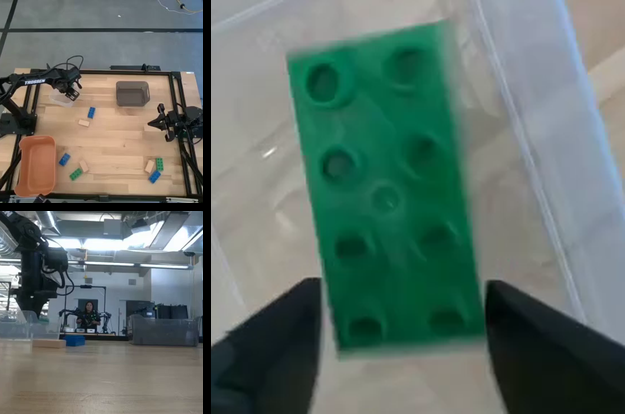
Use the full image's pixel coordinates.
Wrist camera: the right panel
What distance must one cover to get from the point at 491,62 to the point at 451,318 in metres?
0.085

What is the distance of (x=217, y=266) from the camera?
0.514 ft

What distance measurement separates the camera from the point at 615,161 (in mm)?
149

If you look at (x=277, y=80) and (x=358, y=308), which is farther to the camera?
(x=277, y=80)

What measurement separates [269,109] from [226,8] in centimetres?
3.7

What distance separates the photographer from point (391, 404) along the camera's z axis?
0.162m

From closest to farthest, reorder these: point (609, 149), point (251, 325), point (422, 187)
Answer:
point (251, 325)
point (422, 187)
point (609, 149)

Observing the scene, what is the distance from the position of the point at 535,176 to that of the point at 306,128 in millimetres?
81

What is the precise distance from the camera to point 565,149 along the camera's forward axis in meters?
0.149

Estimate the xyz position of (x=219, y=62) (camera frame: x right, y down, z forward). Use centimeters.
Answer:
(-6.8, -5.0, 15.3)

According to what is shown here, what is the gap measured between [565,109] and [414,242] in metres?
0.077

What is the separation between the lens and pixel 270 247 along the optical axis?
15.6 cm

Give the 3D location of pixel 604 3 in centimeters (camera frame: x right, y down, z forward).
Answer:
(5.3, -5.9, 14.4)

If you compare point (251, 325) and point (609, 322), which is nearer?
point (251, 325)

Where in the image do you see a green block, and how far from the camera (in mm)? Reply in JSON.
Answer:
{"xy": [388, 183], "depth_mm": 97}

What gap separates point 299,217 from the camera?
0.514 ft

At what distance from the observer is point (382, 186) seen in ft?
0.320

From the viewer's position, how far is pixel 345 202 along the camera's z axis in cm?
9.8
